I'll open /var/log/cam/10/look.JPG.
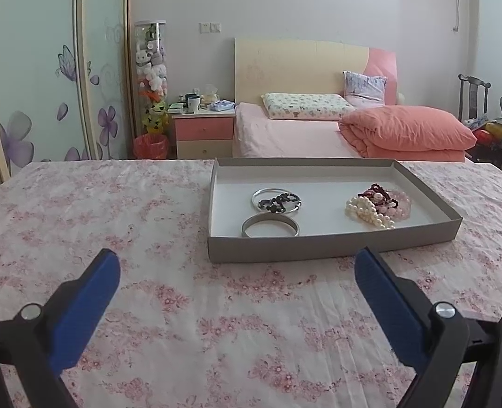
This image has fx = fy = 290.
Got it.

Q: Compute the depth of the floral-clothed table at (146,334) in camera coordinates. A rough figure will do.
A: approx. 0.2 m
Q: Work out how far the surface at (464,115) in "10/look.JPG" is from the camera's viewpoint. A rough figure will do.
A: approx. 2.1 m
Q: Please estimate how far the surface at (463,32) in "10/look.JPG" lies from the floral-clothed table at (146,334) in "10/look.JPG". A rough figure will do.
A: approx. 3.6 m
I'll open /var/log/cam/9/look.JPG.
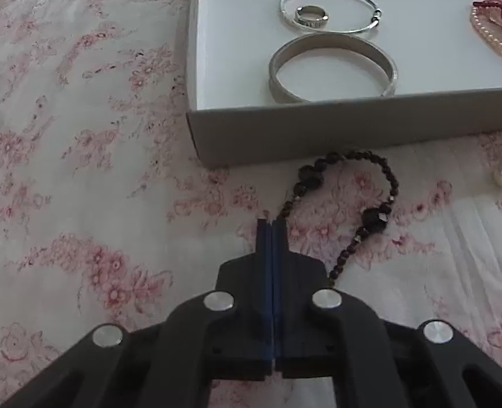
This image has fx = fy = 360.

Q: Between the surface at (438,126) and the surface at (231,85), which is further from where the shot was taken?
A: the surface at (231,85)
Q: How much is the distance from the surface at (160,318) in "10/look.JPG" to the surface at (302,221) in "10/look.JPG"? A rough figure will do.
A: approx. 0.2 m
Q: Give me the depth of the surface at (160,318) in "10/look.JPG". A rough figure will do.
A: approx. 0.2 m
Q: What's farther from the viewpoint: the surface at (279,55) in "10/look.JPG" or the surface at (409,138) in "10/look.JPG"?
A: the surface at (279,55) in "10/look.JPG"
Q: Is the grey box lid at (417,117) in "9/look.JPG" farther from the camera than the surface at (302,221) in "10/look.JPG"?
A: no
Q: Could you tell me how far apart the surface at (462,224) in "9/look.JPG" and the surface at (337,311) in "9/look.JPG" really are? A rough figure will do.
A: approx. 0.1 m
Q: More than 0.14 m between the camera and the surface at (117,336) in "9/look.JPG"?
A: no
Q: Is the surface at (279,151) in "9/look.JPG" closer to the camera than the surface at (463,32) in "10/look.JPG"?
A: yes
